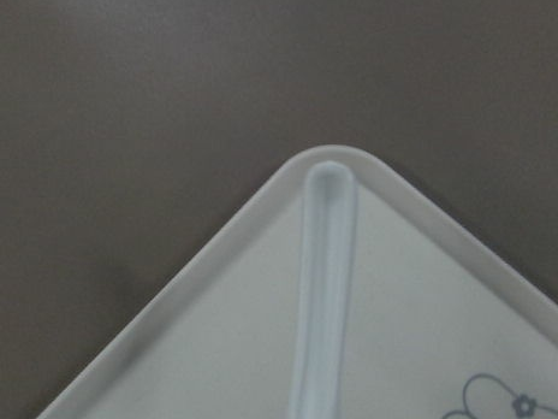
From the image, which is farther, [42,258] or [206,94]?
[206,94]

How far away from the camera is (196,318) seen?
244 millimetres

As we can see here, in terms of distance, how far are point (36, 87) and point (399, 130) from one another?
0.602ft

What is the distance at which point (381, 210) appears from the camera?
26.6 cm

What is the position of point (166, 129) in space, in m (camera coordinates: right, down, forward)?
(-0.055, -0.039, 0.272)

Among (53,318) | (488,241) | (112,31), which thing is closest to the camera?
(53,318)

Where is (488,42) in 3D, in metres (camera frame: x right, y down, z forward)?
(0.113, -0.090, 0.304)

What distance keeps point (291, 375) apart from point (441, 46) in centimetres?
18.7

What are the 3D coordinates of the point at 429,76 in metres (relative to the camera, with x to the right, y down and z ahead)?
(0.079, -0.069, 0.294)

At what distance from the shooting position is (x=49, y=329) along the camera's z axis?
23.8cm

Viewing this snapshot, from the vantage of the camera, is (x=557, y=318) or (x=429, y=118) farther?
(x=429, y=118)

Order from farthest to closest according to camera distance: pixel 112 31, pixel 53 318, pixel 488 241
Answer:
pixel 112 31 > pixel 488 241 > pixel 53 318

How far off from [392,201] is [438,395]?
0.285 feet

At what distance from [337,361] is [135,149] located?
13.5cm

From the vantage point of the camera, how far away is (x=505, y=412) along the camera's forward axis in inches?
9.57

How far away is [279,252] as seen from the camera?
0.256 m

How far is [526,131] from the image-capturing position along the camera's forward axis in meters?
0.288

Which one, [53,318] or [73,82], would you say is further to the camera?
[73,82]

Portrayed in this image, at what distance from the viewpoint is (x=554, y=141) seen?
288 mm

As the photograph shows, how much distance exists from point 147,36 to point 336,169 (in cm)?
12.1

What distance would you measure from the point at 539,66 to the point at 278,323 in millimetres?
195

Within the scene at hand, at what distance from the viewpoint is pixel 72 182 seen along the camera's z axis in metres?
0.260

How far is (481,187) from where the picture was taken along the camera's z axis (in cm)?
27.6
